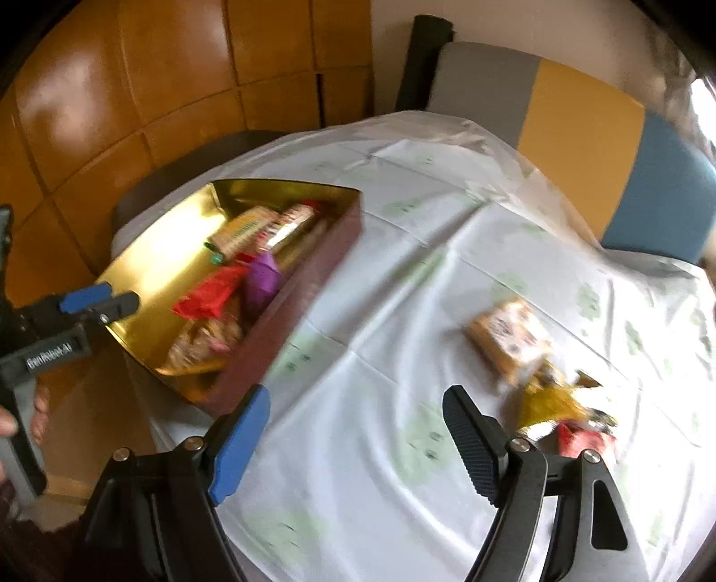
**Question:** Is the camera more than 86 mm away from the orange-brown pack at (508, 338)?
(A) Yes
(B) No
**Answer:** (A)

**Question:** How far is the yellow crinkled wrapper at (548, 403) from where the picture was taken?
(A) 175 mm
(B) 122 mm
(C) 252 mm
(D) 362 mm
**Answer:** (A)

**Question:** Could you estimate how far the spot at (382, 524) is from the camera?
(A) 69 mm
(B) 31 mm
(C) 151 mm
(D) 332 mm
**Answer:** (C)

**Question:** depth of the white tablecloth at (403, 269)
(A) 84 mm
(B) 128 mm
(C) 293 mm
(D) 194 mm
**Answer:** (C)

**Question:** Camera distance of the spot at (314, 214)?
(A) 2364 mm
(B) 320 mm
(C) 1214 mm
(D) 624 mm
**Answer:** (B)

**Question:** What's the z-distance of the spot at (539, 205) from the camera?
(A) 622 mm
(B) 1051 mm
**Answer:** (A)

